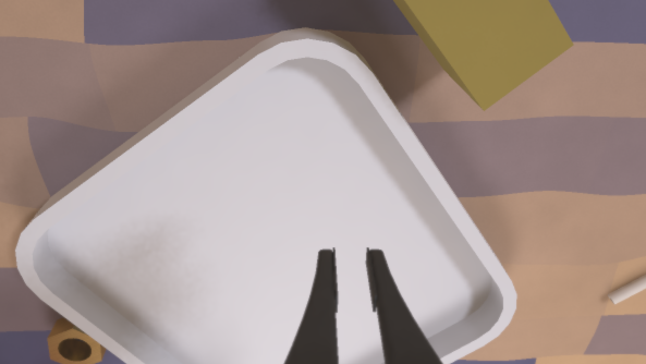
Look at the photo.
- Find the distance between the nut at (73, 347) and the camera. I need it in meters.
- Maybe 0.279 meters.
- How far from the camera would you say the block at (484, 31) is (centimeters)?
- 16.7 centimeters or so.
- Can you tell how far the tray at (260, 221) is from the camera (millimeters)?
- The camera is 252 millimeters from the tray at (260, 221).
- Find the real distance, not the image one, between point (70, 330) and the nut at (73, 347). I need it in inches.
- About 0.9 inches apart.
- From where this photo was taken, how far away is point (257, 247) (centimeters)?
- It's roughly 26.0 centimeters from the lens.
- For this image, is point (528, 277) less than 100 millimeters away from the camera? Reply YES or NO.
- NO.
